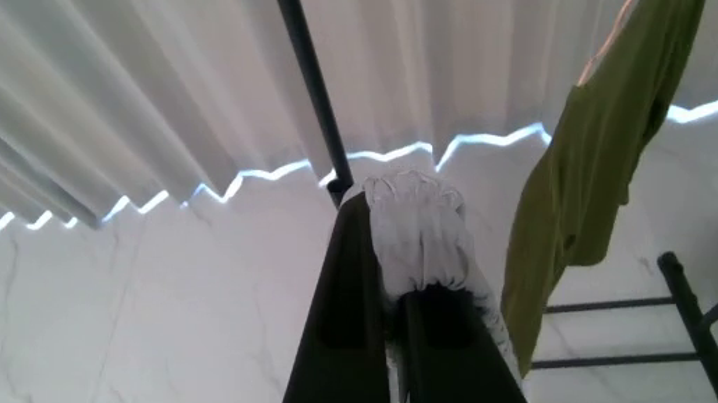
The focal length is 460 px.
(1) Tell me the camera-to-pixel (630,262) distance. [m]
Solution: ~1.26 meters
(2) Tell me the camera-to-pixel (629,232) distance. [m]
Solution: ~1.31 meters
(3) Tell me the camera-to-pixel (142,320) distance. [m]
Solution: ~1.44 meters
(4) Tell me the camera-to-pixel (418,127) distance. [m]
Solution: ~1.54 meters
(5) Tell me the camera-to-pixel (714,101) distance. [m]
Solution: ~1.47 meters
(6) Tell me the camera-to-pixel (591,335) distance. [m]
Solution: ~1.17 meters
